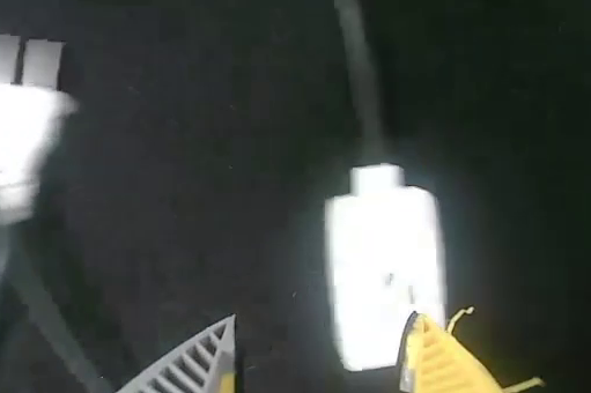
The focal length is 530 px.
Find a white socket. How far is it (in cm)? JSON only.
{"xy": [384, 267], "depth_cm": 17.1}
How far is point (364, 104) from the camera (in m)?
0.167
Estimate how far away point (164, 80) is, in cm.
16.8
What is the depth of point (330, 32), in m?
0.166
